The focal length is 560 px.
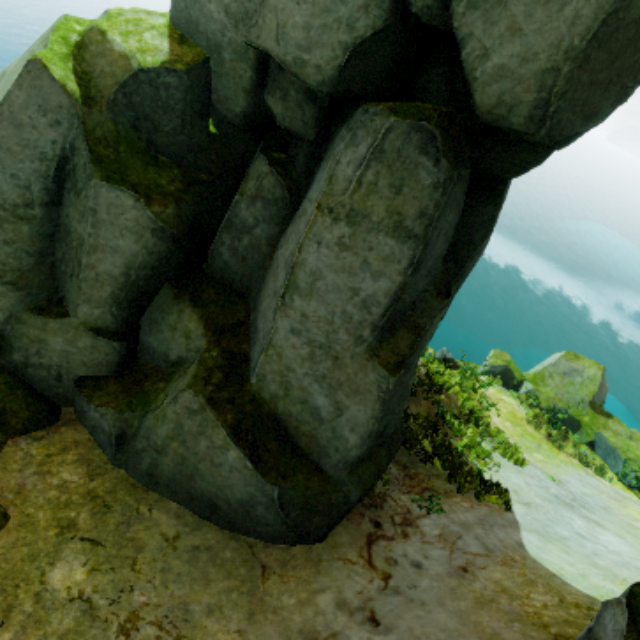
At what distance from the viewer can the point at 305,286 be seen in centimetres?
867

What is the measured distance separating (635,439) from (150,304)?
2207cm

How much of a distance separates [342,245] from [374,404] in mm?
2546

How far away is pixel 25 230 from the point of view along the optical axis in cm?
949

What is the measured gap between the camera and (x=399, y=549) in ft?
31.9

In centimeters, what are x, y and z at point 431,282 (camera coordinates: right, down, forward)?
(178, -63, 896)

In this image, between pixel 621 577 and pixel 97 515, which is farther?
pixel 621 577

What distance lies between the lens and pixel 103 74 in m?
9.07

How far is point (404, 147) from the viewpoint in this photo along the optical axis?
26.0 feet

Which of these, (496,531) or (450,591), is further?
(496,531)

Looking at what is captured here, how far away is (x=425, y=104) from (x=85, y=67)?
18.7 ft

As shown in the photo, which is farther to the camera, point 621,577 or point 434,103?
point 621,577

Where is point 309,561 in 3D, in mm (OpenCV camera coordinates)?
(-156, 3681, 9259)

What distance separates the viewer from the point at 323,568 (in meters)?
9.21

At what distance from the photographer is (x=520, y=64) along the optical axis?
21.2 ft

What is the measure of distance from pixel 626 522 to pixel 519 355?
4001 cm

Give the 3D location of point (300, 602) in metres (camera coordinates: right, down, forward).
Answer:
(-0.27, 4.00, 8.66)

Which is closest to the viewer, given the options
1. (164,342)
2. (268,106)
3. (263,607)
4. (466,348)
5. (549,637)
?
(549,637)

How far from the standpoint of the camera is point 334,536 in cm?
975

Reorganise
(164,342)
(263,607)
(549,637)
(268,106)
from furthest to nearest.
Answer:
1. (164,342)
2. (268,106)
3. (263,607)
4. (549,637)

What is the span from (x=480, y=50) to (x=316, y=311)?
4.34m

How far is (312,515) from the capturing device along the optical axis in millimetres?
9346

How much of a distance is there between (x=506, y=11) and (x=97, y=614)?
906 cm
